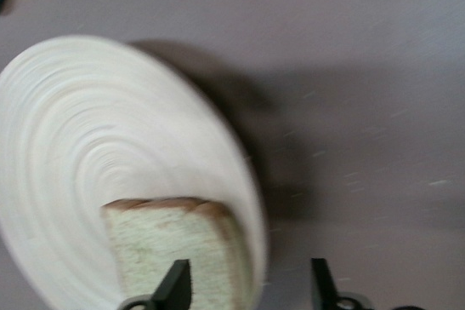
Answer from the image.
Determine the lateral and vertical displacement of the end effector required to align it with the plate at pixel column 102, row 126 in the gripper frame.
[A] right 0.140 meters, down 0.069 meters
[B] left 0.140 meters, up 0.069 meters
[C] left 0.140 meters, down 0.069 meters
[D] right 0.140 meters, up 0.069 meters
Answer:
B
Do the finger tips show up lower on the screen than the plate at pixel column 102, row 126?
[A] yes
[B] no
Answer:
A
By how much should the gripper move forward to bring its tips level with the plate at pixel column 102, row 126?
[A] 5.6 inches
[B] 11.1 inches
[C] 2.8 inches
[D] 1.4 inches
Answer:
A
